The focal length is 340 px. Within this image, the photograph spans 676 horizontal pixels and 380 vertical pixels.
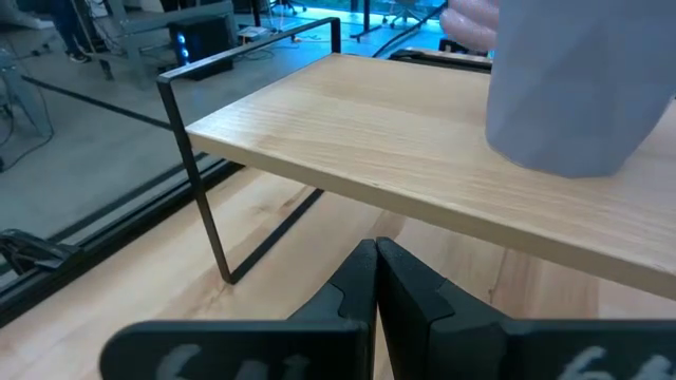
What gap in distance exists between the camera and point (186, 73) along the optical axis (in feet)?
0.655

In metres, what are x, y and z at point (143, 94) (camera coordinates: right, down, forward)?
(-1.728, -0.861, 2.954)

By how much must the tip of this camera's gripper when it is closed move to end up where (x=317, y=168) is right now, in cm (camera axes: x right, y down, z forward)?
(-2.3, -3.2, 6.9)

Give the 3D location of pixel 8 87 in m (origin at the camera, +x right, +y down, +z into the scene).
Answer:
(-2.251, -0.719, 2.294)

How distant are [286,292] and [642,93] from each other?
0.268 m

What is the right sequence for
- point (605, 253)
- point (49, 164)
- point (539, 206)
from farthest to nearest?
point (49, 164), point (539, 206), point (605, 253)

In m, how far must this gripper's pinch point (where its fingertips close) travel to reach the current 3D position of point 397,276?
0.031

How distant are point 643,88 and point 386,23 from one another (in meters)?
4.045

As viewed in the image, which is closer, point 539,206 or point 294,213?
point 539,206

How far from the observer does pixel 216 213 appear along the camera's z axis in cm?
38.4

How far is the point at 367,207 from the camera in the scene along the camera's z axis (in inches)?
15.60

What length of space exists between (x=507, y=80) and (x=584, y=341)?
0.516 feet

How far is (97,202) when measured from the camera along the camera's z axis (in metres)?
1.787

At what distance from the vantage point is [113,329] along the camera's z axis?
0.269 meters

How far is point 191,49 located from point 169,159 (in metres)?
1.431

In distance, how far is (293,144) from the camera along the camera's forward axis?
0.197 m

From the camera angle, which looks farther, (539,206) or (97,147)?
(97,147)

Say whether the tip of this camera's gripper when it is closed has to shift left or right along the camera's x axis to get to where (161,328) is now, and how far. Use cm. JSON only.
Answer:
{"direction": "left", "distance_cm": 2.9}

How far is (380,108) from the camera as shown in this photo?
24.0 cm

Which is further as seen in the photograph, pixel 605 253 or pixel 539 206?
pixel 539 206

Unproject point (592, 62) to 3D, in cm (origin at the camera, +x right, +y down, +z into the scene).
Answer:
(10.0, -5.2, 13.5)

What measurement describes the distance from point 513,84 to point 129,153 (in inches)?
97.89

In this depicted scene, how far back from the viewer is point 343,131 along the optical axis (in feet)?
0.694

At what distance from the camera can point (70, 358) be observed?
0.822 feet

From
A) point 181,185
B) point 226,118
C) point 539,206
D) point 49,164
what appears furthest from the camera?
point 49,164

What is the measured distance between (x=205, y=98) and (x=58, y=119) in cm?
107.5

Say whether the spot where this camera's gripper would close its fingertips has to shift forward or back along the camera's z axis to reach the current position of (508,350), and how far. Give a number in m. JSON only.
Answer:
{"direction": "back", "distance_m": 0.073}
